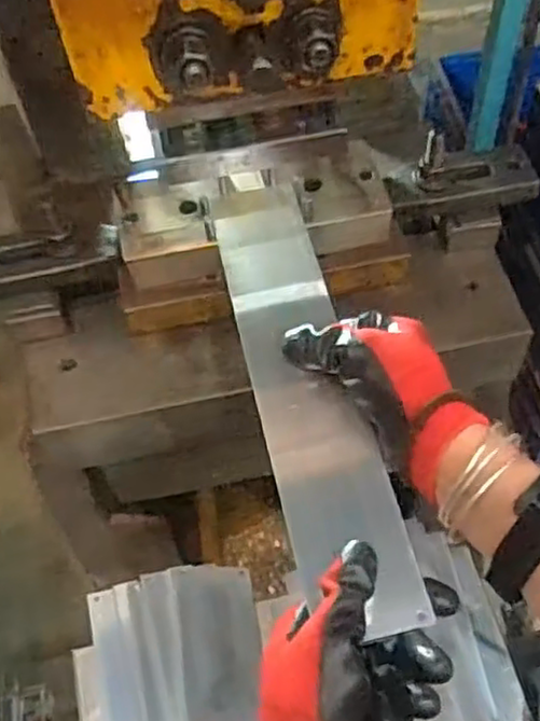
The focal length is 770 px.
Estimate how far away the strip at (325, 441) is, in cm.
46.1
